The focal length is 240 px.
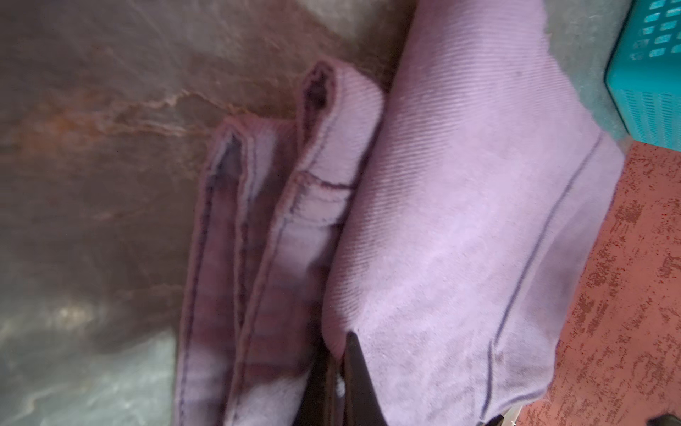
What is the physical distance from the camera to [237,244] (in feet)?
0.252

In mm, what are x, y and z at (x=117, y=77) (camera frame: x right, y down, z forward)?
(-56, -32, 61)

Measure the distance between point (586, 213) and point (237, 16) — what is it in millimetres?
271

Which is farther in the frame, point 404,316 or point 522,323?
point 522,323

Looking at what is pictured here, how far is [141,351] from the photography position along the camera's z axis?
0.267 feet

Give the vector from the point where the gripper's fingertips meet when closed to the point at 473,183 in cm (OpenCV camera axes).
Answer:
(5.7, -6.2, 0.5)

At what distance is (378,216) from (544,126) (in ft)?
0.345

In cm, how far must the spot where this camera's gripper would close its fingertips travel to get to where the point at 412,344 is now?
4.8

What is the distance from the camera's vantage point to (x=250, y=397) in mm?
86

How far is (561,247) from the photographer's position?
0.646 ft

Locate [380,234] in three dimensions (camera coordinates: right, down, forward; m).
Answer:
(0.015, 0.008, 0.086)

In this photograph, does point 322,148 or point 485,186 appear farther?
point 485,186

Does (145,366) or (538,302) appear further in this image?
(538,302)

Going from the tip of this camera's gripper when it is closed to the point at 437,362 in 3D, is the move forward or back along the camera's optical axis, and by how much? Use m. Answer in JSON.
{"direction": "forward", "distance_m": 0.044}

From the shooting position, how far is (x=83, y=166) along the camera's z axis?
0.062 meters

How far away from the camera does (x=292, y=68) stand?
0.083 m

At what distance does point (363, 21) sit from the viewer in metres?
0.091

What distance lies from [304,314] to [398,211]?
5.0 cm

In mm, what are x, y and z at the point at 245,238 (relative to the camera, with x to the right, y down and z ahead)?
(-30, 8, 77)

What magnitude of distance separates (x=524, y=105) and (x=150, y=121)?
0.139 m

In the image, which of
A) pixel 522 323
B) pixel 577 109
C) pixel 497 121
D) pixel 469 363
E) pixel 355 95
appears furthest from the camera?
pixel 522 323

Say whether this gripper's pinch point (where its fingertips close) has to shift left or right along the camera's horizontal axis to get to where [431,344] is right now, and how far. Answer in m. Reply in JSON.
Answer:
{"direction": "right", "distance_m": 0.051}

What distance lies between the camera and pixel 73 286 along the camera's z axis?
0.220 ft

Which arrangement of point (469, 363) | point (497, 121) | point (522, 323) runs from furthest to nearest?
point (522, 323) → point (469, 363) → point (497, 121)

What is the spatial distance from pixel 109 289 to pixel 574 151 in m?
0.239

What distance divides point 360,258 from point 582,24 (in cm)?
27.2

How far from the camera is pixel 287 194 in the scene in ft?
0.244
